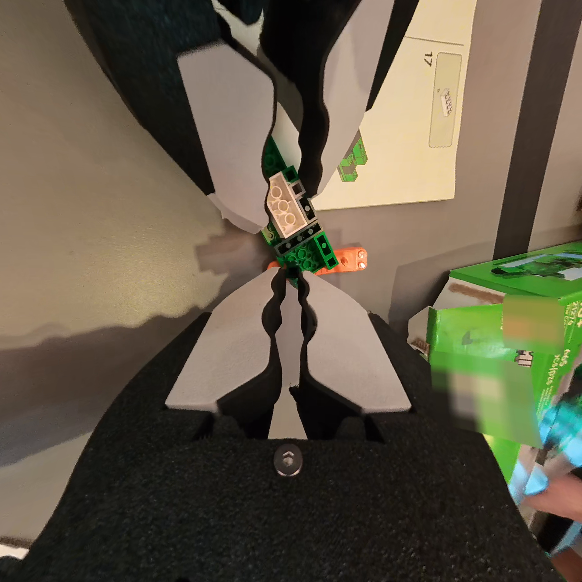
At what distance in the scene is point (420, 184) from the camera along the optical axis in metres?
0.182

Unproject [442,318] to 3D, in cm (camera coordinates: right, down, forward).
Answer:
(9.5, 1.7, 15.3)

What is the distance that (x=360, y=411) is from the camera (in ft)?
0.204

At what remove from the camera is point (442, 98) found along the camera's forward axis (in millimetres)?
169

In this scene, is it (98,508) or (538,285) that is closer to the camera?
(98,508)

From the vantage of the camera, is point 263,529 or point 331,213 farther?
point 331,213

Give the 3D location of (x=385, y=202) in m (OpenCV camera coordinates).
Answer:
(0.069, -0.065, 0.178)

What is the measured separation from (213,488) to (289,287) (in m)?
0.137

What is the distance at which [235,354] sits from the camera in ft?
0.253

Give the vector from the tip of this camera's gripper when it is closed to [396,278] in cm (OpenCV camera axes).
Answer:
(8.8, -0.1, 6.1)

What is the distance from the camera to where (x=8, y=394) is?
0.460 feet

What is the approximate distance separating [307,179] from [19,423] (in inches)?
8.74

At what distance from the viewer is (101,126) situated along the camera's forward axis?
0.393ft

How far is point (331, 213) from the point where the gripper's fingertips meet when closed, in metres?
0.059

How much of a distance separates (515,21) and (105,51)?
0.885ft

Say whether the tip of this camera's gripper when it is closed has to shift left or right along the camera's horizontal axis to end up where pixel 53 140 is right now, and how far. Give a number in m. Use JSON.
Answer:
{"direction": "left", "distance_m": 0.113}

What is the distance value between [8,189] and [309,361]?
0.529 feet

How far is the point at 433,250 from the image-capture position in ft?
0.681

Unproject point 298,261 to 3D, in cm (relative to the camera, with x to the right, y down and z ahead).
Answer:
(0.5, -2.0, 16.3)

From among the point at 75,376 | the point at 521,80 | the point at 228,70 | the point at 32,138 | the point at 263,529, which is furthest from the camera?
the point at 521,80

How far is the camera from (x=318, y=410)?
7.2 cm

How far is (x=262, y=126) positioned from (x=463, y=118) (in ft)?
0.606

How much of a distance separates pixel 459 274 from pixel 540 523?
66.3 centimetres

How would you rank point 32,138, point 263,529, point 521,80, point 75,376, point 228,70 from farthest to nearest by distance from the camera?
point 521,80, point 75,376, point 32,138, point 228,70, point 263,529

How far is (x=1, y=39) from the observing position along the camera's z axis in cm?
10.2

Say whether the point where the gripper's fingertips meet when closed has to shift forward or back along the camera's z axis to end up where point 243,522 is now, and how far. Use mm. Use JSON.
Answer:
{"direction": "back", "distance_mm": 102}

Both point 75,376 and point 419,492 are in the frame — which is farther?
point 75,376
